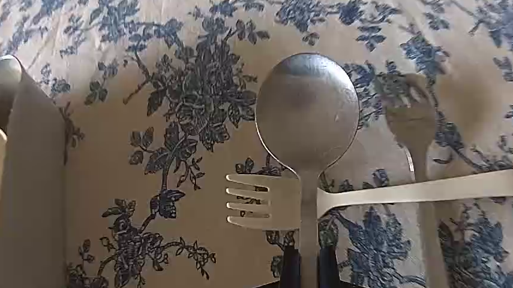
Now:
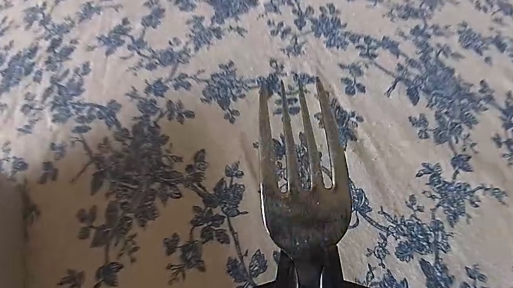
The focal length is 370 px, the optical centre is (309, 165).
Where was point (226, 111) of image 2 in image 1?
[304, 33]
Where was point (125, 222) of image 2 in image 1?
[188, 145]
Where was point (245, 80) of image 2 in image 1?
[323, 5]
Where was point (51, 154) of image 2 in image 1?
[100, 75]
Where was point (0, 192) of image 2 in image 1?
[39, 113]
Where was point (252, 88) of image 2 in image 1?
[331, 14]
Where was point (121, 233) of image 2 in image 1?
[182, 157]
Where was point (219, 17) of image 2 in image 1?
out of view
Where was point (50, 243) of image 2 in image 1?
[94, 170]
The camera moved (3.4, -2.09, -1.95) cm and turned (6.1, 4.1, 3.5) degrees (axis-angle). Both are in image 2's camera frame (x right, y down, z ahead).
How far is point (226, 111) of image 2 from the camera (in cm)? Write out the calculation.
In image 1: (304, 33)
Lens distortion: too large to triangulate
Depth ~ 24.9 cm
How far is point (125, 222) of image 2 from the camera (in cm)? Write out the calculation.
In image 1: (188, 145)
Lens distortion: too large to triangulate
Depth ~ 19.9 cm
